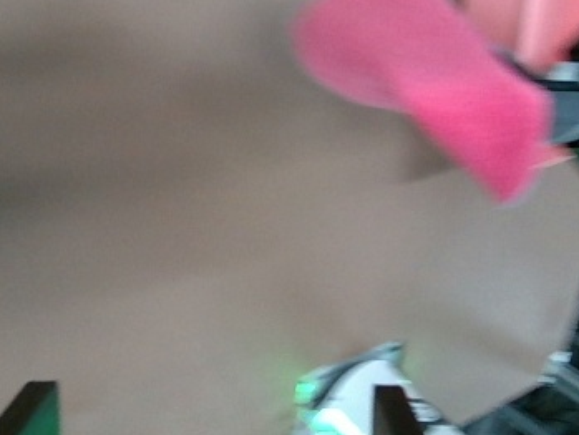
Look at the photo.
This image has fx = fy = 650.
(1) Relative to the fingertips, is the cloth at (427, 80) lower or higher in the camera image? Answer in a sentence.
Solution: The cloth at (427, 80) is higher in the camera image.
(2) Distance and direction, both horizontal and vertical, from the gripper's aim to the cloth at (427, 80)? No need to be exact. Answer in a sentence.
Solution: It needs 11 cm right and 9 cm up.
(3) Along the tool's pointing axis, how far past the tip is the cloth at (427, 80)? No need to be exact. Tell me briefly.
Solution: 22 cm ahead.
